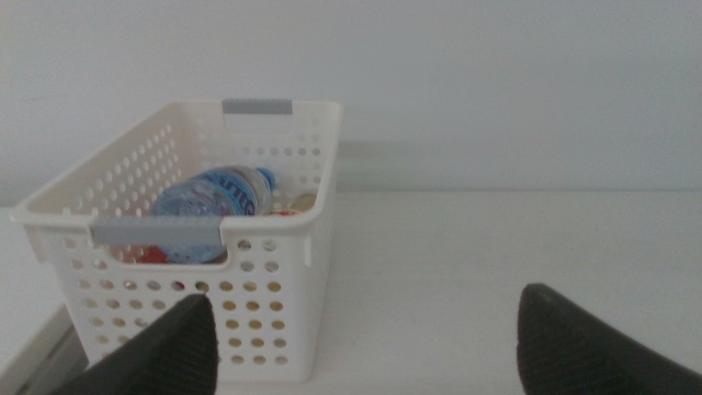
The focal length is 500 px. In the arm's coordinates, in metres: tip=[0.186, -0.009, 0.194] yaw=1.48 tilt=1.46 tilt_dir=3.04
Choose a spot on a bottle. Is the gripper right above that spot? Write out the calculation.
Bottle: at (214, 203)
Going straight down, the gripper lands: below the picture
Gap right in the picture ~ -0.108 m
Gap up in the picture ~ 0.259 m
Picture right, in the arm's axes = (cos(yaw), sin(yaw)) = (cos(1.48), sin(1.48)) = (0.091, 0.996)
Picture up, in the arm's axes = (-sin(yaw), cos(yaw)) = (-0.996, 0.091)
Move = gap right * picture right + gap up * picture up = -0.108 * (0.091, 0.996) + 0.259 * (-0.996, 0.091) = (-0.268, -0.084) m
New position = tip + move = (0.186, -0.009) + (-0.268, -0.084) = (-0.082, -0.093) m
Length of the move = sqrt((-0.268)**2 + (-0.084)**2) = 0.281 m
Lined up (within 0.02 m)? 0.281 >= 0.02, so no
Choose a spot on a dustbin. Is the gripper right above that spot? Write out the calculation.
Dustbin: at (275, 296)
Going straight down, the gripper lands: below the picture
Gap right in the picture ~ -0.045 m
Gap up in the picture ~ 0.152 m
Picture right, in the arm's axes = (cos(yaw), sin(yaw)) = (cos(1.48), sin(1.48)) = (0.091, 0.996)
Picture up, in the arm's axes = (-sin(yaw), cos(yaw)) = (-0.996, 0.091)
Move = gap right * picture right + gap up * picture up = -0.045 * (0.091, 0.996) + 0.152 * (-0.996, 0.091) = (-0.155, -0.031) m
New position = tip + move = (0.186, -0.009) + (-0.155, -0.031) = (0.031, -0.040) m
Length of the move = sqrt((-0.155)**2 + (-0.031)**2) = 0.158 m
Lined up (within 0.02 m)? 0.158 >= 0.02, so no
